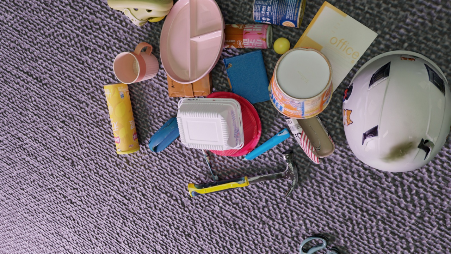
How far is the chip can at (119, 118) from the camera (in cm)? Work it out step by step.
Opposite edges: (114, 83), (128, 153)
True span across the view: about 21.5 cm
Apparent span = sqrt((128 - 114)^2 + (153 - 83)^2) = 71 px
Focal length: about 320 px
Depth = focal length * true span / apparent span = 320 * 21.5 / 71 = 96.9 cm
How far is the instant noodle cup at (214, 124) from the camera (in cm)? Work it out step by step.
Opposite edges: (177, 124), (242, 124)
True span across the view: about 16.2 cm
Apparent span = 242 - 177 = 65 px
Depth = focal length * true span / apparent span = 320 * 16.2 / 65 = 79.8 cm
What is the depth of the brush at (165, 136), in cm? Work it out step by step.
Opposite edges: (150, 149), (177, 122)
True span across the view: about 11.2 cm
Apparent span = sqrt((177 - 150)^2 + (149 - 122)^2) = 38 px
Depth = focal length * true span / apparent span = 320 * 11.2 / 38 = 94.3 cm
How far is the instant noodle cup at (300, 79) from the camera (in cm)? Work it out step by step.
Opposite edges: (300, 47), (300, 119)
True span across the view: about 16.0 cm
Apparent span = 119 - 47 = 72 px
Depth = focal length * true span / apparent span = 320 * 16.0 / 72 = 71.1 cm
